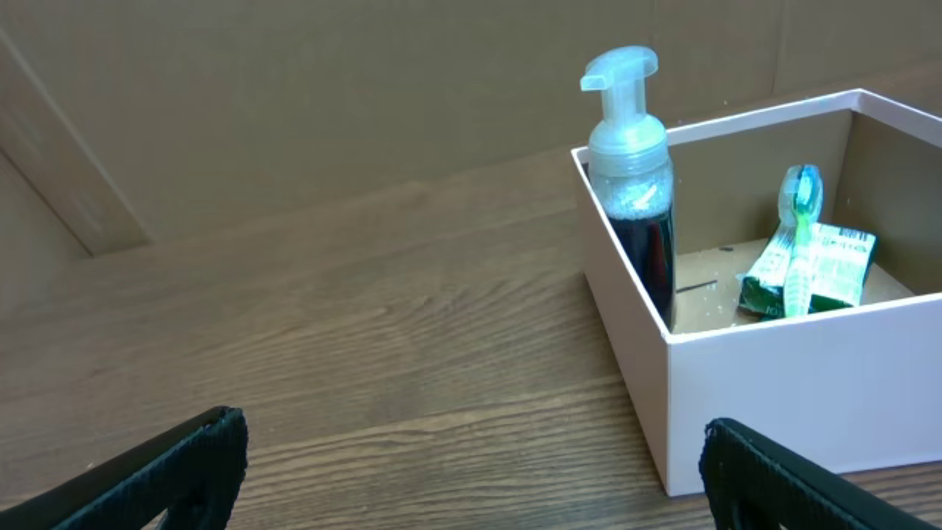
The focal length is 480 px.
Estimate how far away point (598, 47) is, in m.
0.531
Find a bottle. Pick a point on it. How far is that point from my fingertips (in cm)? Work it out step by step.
Where the fingertips would meet: pixel (467, 436), depth ~ 9.5 cm
Bottle: pixel (629, 161), depth ~ 25.3 cm
Ahead = object depth - fingertip depth = 25.3 - 9.5 = 15.8 cm
Right of the fingertips ~ 8.4 cm
Down from the fingertips ~ -9.0 cm
Distance = sqrt(ahead**2 + right**2 + down**2) = sqrt(15.8**2 + 8.4**2 + (-9.0)**2) = 20.0 cm
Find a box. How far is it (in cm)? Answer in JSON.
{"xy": [826, 377], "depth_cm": 17.6}
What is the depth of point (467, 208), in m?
0.511
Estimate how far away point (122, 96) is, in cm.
52.1
